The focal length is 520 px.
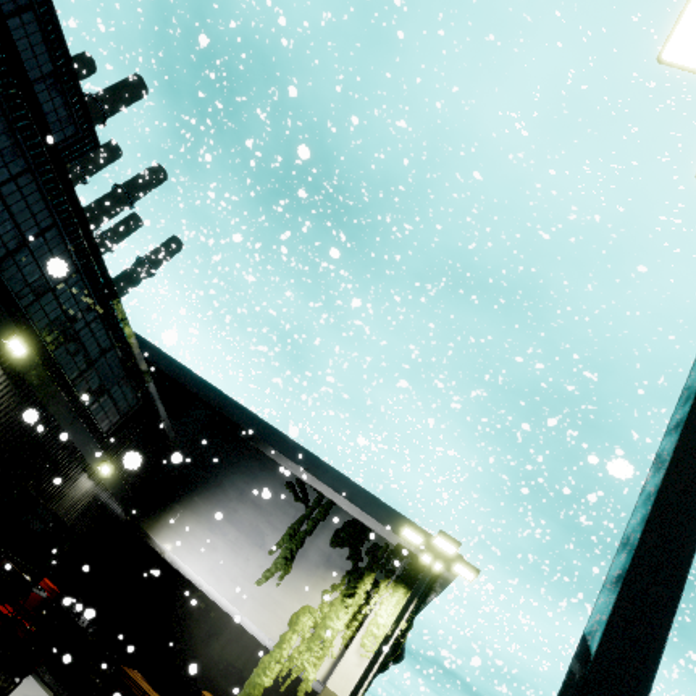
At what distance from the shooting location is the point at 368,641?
1557cm

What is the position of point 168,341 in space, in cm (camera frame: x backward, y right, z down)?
(-539, -195, -6)

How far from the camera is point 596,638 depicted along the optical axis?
1777 millimetres

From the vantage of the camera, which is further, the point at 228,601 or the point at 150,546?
the point at 150,546

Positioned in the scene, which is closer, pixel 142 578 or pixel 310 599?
pixel 310 599

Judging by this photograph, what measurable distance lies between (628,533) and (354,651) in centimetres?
1597

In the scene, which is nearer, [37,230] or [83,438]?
[37,230]

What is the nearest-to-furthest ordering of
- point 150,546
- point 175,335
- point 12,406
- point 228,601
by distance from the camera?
point 175,335
point 12,406
point 228,601
point 150,546

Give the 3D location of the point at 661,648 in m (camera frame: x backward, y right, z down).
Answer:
(-1.75, 1.01, 0.99)

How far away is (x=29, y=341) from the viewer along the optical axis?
10.2 m

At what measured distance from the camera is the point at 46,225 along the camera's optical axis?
954 cm

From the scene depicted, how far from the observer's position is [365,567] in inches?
686

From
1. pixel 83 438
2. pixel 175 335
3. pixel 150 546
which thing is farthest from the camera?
pixel 150 546

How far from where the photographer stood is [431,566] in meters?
15.5

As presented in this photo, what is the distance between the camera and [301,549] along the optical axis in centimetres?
1768

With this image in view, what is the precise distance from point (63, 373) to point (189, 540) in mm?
8688

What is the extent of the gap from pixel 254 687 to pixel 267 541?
4.46 meters

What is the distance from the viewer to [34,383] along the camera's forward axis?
1085 cm

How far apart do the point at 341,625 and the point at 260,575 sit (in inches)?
123

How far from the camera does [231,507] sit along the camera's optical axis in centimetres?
1833

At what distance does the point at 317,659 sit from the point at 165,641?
7.13 metres

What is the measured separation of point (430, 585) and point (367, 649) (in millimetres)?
3444

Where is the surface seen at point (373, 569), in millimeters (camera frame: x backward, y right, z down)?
(-17431, 774, 7623)
